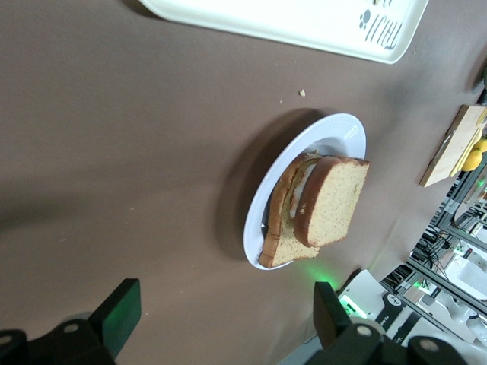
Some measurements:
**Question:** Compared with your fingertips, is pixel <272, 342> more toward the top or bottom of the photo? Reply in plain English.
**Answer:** Pixel <272, 342> is closer to the bottom edge than the fingertips.

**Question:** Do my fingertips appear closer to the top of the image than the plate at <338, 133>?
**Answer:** No.

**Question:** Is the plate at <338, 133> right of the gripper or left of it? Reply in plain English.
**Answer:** Pretty sure it's right.

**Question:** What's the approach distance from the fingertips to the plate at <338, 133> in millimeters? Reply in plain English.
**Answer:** The plate at <338, 133>: 186 mm.

